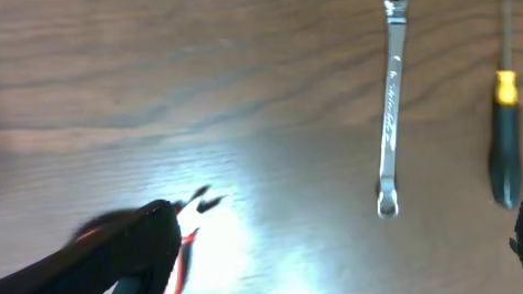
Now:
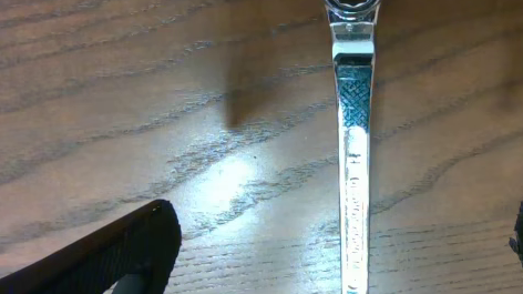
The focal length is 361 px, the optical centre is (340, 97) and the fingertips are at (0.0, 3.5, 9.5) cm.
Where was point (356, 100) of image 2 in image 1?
[397, 45]
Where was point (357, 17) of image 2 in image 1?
[398, 7]
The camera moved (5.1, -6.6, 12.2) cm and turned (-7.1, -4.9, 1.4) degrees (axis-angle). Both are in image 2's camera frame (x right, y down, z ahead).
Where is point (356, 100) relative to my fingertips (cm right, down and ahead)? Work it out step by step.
Same point in image 1: (397, 45)
Lens distortion: small
Corrected for the turn = (397, 45) rotated by (7.1, 4.9, -1.4) degrees = (429, -5)
Disparity in y = -5 - 100 = -105 px
Pixels from centre = -5 - 97 = -102 px
Depth = (focal length * move down - pixels from centre * move ahead) / disparity = (361 * (-6.6) - (-102) * 12.2) / (-105) = (-2382.6 - (-1244.4)) / (-105) = -1138.2 / (-105) = 10.8 cm
Right of the camera = (x - centre x) * depth / focal length = (356 - 340) * 10.8 / 361 = 0.5 cm
Down from the camera = (y - centre y) * depth / focal length = (100 - 97) * 10.8 / 361 = 0.1 cm
Offset = (right, down, depth) - fingertips = (0.5, 0.1, 10.8) - (0.0, 3.5, 9.5) = (0.5, -3.4, 1.3) cm
Between the fingers? no
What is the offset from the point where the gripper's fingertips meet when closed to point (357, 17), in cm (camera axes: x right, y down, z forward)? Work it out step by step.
Same point in image 1: (398, 7)
Lens distortion: small
Corrected for the turn = (398, 7) rotated by (7.1, 4.9, -1.4) degrees = (430, -46)
Disparity in x = 430 - 357 = 73 px
Pixels from centre = 430 - 340 = 90 px
Depth = (focal length * move right - pixels from centre * move ahead) / disparity = (361 * 5.1 - 90 * 12.2) / 73 = (1841.1 - 1098) / 73 = 743.1 / 73 = 10.2 cm
Right of the camera = (x - centre x) * depth / focal length = (357 - 340) * 10.2 / 361 = 0.5 cm
Down from the camera = (y - centre y) * depth / focal length = (17 - 97) * 10.2 / 361 = -2.3 cm
Offset = (right, down, depth) - fingertips = (0.5, -2.3, 10.2) - (0.0, 3.5, 9.5) = (0.5, -5.8, 0.7) cm
Between the fingers? no
